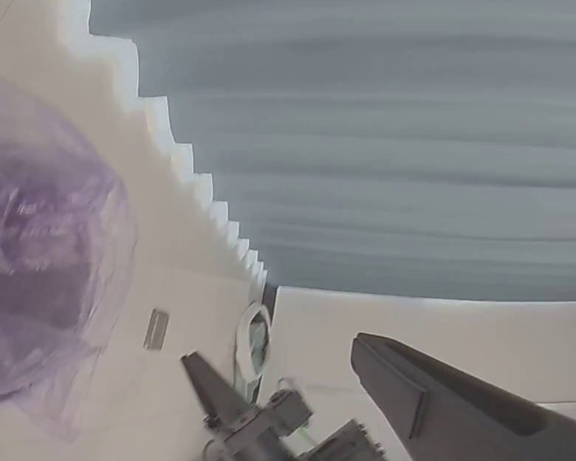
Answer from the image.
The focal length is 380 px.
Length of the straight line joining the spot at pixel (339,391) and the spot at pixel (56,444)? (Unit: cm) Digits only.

191.4

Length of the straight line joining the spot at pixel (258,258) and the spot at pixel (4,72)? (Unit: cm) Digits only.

164.0

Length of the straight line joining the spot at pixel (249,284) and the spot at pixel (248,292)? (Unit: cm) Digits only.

5.1

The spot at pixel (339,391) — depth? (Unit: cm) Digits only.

232.7

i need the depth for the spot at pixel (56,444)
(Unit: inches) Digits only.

25.4

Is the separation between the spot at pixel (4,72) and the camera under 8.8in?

no

